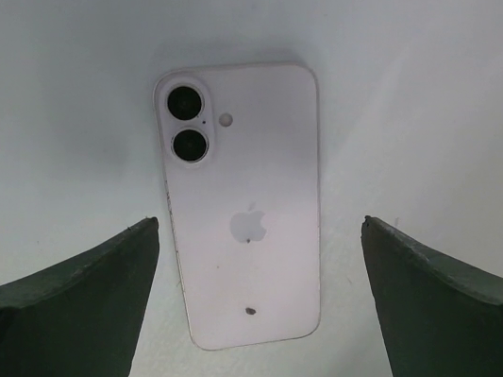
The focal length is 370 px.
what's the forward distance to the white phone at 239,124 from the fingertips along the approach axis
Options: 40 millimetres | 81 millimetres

40 millimetres

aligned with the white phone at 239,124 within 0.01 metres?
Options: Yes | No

No

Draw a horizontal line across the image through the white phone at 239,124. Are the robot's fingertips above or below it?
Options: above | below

below

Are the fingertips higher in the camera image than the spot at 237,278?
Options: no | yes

yes

